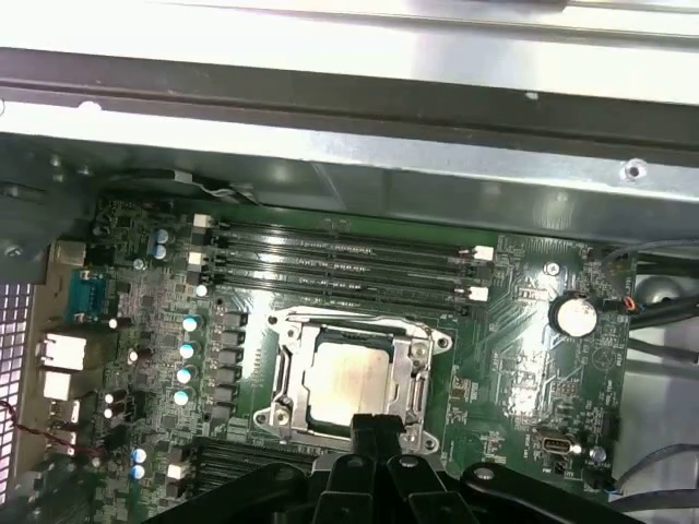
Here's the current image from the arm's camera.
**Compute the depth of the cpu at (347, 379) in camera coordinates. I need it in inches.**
9.2 in

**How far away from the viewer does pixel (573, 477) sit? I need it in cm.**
23.1 cm

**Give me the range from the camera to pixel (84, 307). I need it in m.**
0.246 m

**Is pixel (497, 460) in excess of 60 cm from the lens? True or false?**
false

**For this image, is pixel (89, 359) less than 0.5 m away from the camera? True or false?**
true

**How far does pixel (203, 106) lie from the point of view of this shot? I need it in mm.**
94 mm

